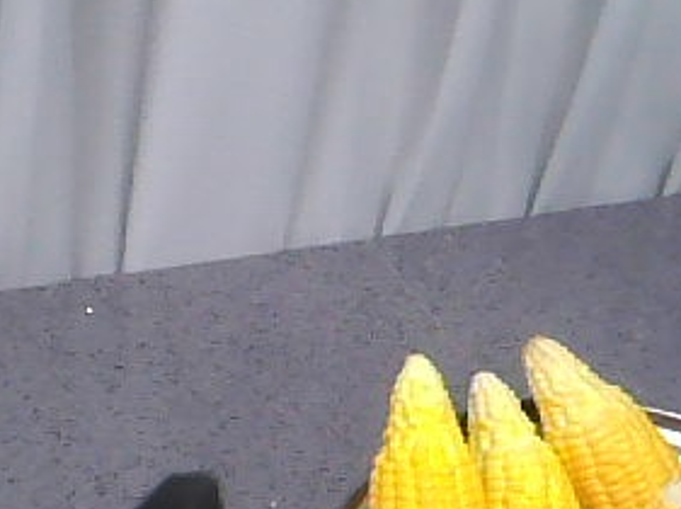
<question>Tell me: pixel x=534, y=158 or pixel x=10, y=52, which is nearer the camera?</question>
<answer>Pixel x=10, y=52</answer>
<question>Of pixel x=565, y=204 and pixel x=374, y=139, which lies nearer to the camera?</question>
<answer>Pixel x=374, y=139</answer>
<question>How far from the camera would you say pixel x=505, y=134 is (mm)? No need to be exact.</question>
<answer>Around 828 mm</answer>
<question>distance from pixel x=374, y=139 to pixel x=10, y=52 (mm)? No need to be exact.</question>
<answer>Around 248 mm</answer>
<question>Where along the depth axis is pixel x=422, y=250, counting from the camera (mm)? No need to be exact.</question>
<answer>Around 810 mm</answer>
